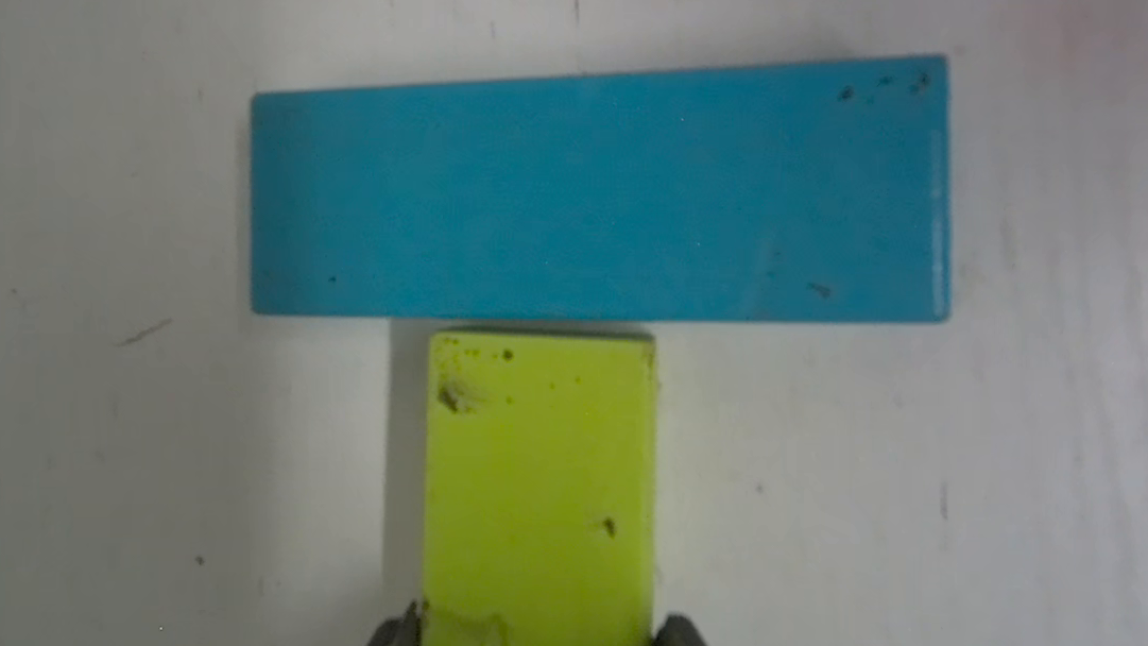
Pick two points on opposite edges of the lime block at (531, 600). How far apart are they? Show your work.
Real size: about 2.8 cm
Edges: (418, 597), (652, 605)
Apparent size = sqrt((652 - 418)^2 + (605 - 597)^2) = 234 px
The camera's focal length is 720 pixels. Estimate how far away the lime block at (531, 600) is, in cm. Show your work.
Distance = focal length * real size / apparent size = 720 * 2.8 / 234 = 8.6 cm
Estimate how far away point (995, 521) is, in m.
0.093
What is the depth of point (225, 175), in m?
0.116
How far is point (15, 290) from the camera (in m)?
0.125
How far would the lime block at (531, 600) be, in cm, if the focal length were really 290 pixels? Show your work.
Distance = focal length * real size / apparent size = 290 * 2.8 / 234 = 3.5 cm
